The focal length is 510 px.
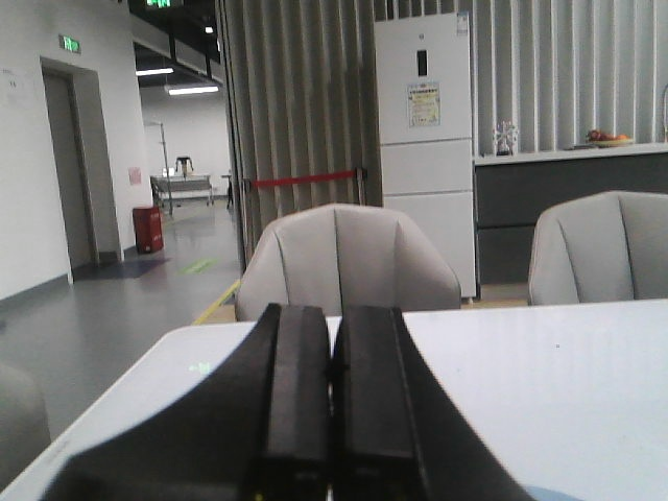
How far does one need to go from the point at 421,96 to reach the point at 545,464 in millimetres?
2970

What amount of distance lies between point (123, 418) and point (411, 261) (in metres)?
0.71

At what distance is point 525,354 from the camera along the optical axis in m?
0.71

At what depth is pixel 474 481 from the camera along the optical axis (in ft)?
0.22

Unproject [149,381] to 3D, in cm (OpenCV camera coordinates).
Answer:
(-25.4, 21.2, 70.7)

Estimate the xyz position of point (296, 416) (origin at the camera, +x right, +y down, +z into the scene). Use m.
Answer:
(-0.006, 0.029, 0.079)

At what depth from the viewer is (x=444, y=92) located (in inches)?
126.20

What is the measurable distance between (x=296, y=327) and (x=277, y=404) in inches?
1.03

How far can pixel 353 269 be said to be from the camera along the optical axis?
47.64 inches

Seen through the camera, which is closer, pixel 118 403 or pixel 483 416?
pixel 483 416

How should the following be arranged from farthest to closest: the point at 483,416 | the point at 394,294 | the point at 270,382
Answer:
the point at 394,294 > the point at 483,416 > the point at 270,382

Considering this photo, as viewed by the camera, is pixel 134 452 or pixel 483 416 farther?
pixel 483 416

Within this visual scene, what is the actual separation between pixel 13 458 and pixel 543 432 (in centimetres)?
66.1

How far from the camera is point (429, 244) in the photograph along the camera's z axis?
3.838 feet

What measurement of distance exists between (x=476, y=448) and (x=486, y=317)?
82.7cm

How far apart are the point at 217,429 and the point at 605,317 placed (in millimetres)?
885

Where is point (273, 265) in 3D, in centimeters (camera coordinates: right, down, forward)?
(-13.7, 8.7, 115.3)

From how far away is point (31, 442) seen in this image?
0.71 metres

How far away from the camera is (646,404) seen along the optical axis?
0.56 m

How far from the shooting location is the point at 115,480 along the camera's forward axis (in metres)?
0.06

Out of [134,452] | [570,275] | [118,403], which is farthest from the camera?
[570,275]

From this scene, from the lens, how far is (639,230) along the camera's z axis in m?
1.09

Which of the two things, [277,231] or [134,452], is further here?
[277,231]
